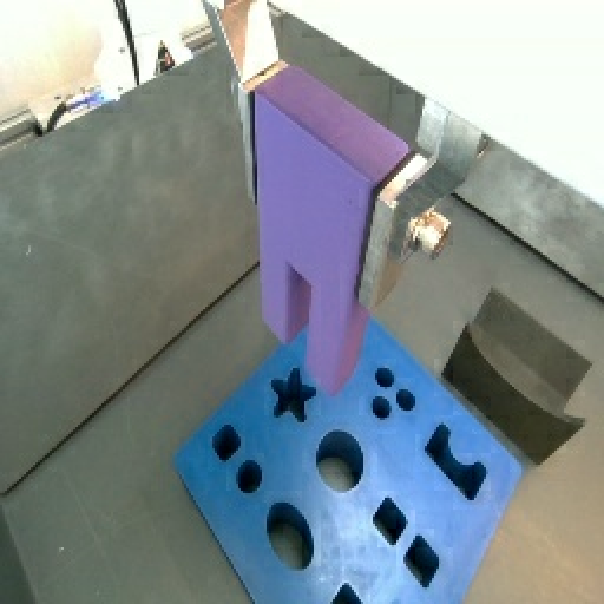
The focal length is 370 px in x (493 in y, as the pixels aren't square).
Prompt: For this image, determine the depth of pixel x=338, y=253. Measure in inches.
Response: 5.2 in

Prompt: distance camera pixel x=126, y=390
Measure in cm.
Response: 41.5 cm

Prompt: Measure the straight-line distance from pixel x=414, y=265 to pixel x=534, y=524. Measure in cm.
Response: 26.6 cm

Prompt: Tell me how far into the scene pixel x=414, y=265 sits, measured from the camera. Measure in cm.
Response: 51.5 cm

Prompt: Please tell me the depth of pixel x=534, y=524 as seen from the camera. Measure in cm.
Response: 35.6 cm

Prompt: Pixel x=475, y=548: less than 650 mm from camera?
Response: Yes

